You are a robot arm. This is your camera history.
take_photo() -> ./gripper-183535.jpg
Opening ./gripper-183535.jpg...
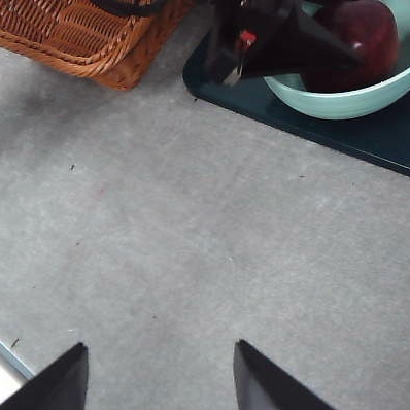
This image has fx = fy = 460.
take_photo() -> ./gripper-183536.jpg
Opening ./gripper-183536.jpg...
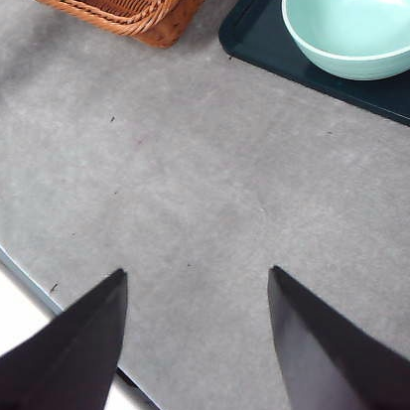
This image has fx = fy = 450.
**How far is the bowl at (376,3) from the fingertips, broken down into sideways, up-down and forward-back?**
right: 14.3 cm, then up: 7.0 cm, then forward: 27.8 cm

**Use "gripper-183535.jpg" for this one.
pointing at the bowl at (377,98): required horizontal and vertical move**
right: 13.1 cm, then up: 5.3 cm

